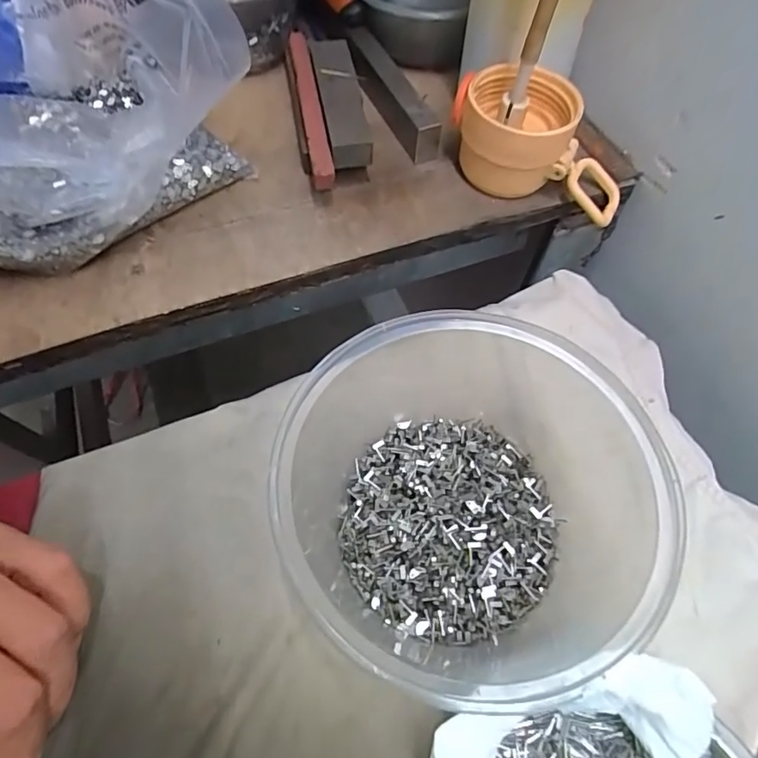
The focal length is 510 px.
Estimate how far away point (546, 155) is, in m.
0.276
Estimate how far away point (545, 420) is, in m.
0.174
